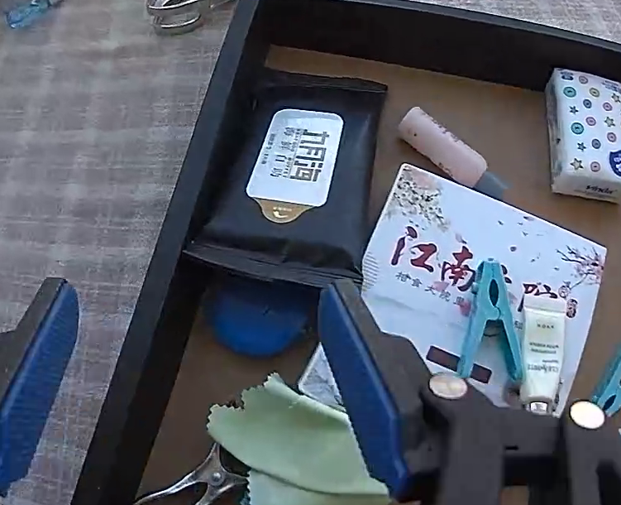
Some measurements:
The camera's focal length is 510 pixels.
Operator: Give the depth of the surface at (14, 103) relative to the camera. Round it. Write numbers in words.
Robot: thirty-one centimetres
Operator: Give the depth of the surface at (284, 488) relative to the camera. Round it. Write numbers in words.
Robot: twenty-one centimetres
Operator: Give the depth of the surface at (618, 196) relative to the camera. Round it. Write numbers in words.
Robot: twenty-six centimetres
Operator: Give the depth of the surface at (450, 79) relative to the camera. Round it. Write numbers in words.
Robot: thirty centimetres
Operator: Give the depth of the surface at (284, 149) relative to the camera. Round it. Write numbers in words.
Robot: twenty-six centimetres
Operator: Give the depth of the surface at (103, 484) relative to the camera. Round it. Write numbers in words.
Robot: nineteen centimetres
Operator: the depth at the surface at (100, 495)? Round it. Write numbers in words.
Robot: nineteen centimetres
